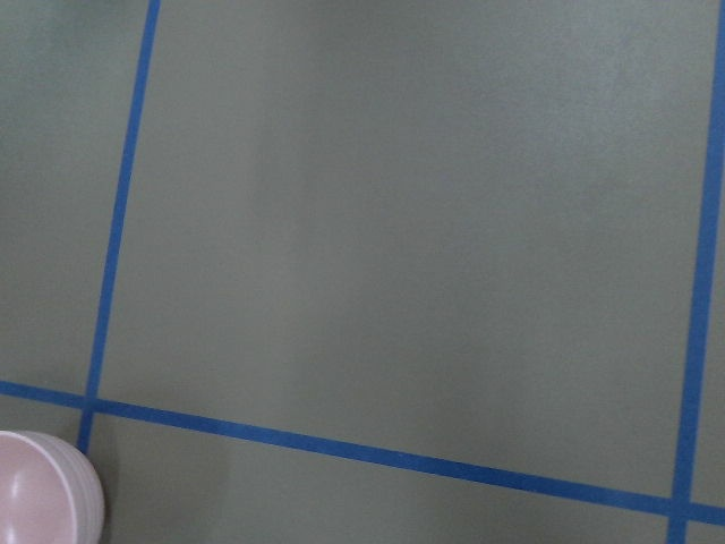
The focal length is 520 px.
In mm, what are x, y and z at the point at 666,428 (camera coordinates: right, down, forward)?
(178, 93, 305)

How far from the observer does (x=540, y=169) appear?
13.13 inches

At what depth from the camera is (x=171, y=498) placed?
0.362m

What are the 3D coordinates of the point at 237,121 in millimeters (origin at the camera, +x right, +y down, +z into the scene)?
(-91, -108, 380)

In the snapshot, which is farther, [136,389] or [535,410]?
[136,389]

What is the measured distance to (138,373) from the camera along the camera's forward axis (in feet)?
1.234

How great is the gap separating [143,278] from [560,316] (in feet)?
0.951

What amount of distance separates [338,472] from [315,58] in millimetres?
285

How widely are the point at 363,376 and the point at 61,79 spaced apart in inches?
13.17

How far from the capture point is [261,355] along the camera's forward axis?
0.359 m

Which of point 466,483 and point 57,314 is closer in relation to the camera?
point 466,483

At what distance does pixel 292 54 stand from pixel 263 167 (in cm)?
8.4

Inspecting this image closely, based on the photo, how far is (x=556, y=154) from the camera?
33.2cm

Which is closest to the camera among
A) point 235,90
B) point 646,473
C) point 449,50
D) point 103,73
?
point 646,473

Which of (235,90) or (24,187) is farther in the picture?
(24,187)

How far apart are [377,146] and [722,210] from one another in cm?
21.5

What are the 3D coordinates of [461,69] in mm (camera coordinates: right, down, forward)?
(66, -134, 350)

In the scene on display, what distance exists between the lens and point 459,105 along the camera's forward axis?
13.70 inches

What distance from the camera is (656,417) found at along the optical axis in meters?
0.307

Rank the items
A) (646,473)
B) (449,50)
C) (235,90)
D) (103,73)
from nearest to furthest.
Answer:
1. (646,473)
2. (449,50)
3. (235,90)
4. (103,73)

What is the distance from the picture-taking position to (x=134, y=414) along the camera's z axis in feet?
1.226

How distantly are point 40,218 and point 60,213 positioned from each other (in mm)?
19

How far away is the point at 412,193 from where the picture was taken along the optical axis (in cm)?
34.9
